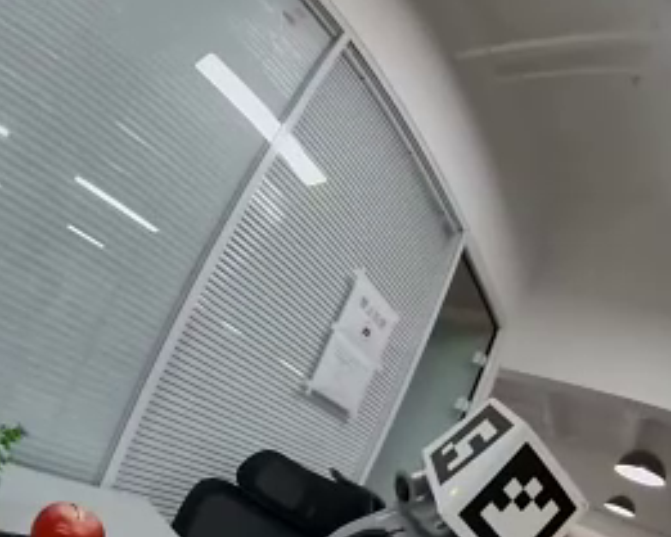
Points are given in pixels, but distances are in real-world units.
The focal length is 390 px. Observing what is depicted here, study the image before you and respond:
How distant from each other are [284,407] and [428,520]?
1.12 m

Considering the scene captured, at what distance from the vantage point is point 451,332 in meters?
2.81

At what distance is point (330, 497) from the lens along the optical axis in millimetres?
811

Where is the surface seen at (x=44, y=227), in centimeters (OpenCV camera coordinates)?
(-61.5, -13.6, 74.3)

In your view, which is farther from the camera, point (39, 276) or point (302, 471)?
point (302, 471)

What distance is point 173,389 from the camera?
941 millimetres

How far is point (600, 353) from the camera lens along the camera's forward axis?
2463 mm

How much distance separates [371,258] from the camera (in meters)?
1.58

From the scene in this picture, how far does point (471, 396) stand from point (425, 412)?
328 millimetres

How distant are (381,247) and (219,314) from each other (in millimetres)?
789

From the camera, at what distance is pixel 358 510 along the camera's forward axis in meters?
0.76

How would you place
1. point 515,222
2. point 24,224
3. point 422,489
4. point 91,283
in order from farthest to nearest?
1. point 515,222
2. point 91,283
3. point 24,224
4. point 422,489

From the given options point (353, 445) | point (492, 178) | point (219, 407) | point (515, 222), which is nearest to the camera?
point (219, 407)

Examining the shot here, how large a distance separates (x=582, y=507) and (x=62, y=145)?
1042 mm

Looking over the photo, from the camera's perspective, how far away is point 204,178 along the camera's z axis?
3.450 feet

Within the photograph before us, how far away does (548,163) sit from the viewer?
2.92 meters

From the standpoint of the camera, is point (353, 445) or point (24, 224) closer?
point (24, 224)

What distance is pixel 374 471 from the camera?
94.00 inches

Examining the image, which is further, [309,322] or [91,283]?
[309,322]

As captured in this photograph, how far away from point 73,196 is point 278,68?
760mm

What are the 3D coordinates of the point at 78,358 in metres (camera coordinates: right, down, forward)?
(-0.591, 0.171, 0.765)

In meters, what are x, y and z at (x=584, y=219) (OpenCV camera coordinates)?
(2.004, -0.507, 3.137)

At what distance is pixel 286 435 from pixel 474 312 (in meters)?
1.84
